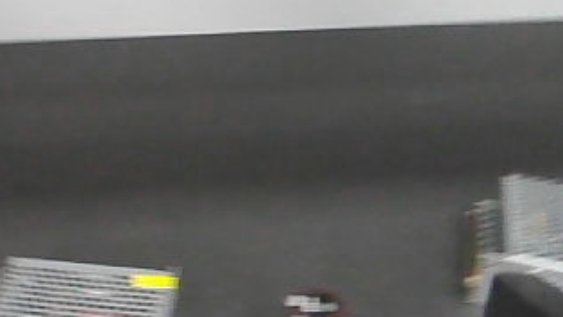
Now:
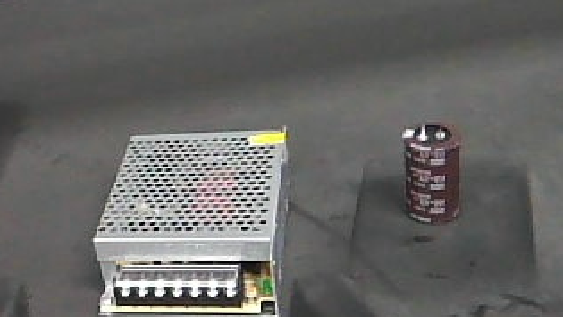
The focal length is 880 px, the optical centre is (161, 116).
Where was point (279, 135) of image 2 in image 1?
[165, 278]
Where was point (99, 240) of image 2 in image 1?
out of view
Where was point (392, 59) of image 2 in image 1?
[286, 186]
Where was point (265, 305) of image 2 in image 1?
out of view
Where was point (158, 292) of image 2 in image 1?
out of view
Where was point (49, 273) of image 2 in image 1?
out of view
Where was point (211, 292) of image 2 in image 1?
out of view
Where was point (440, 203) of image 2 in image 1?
out of view
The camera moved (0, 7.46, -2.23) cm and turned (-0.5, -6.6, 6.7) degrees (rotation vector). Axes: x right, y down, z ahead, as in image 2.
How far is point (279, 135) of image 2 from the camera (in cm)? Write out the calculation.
Match in image 1: (165, 278)
Lens distortion: small
Without the rotation = (165, 278) rotated by (0.5, 6.6, -6.7) degrees = (285, 264)
Shift in y = 264 − 135 = 129 px
Pixels from centre = 264 − 116 = 148 px
Depth = (focal length × move down − pixels from centre × move ahead) ÷ shift = (880 × 7.46 − 148 × (-2.23)) ÷ 129 = (6564.8 − (-330.04)) ÷ 129 = 6894.84 ÷ 129 = 53.4 cm
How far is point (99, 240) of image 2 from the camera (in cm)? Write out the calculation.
Match in image 1: out of view, so can't triangulate
Depth by eye ≈ 46.9 cm
